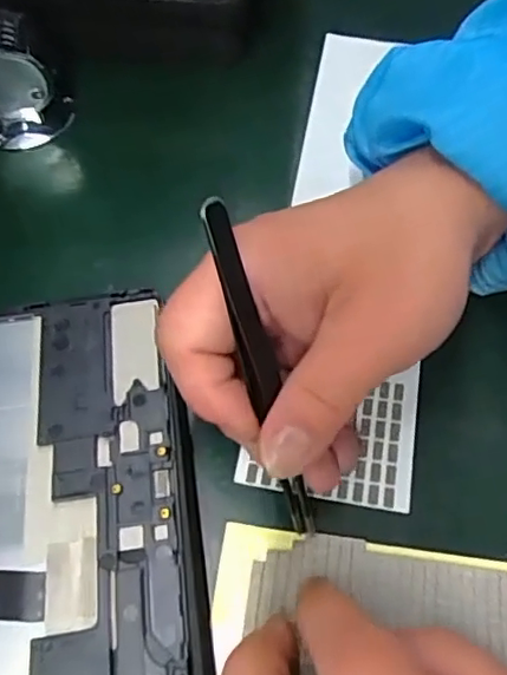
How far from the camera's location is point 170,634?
0.663 feet

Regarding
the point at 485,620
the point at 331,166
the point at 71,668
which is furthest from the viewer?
the point at 331,166

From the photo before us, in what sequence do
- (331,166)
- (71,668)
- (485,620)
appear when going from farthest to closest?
(331,166)
(485,620)
(71,668)

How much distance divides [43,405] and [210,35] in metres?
0.212

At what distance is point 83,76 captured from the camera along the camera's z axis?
1.207ft

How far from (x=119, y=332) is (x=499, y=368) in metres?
0.155

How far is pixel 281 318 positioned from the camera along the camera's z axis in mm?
208

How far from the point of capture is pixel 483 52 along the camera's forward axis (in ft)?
0.723

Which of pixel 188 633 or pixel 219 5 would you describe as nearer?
pixel 188 633

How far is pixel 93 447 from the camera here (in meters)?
0.228

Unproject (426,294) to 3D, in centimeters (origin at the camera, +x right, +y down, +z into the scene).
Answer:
(5.4, -1.4, 20.9)

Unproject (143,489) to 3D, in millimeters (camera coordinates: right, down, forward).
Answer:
(-35, 48, 222)

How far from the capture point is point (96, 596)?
209mm

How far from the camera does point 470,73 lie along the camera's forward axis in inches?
8.45

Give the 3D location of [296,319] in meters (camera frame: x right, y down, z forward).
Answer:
(0.013, -0.006, 0.209)

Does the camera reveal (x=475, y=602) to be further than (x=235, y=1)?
No

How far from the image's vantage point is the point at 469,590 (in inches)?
8.93

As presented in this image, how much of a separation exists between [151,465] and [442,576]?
104mm

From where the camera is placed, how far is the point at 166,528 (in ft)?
0.711

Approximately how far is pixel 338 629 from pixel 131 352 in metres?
0.114

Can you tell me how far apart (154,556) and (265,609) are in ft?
0.139

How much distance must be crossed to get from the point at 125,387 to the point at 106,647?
0.080 m
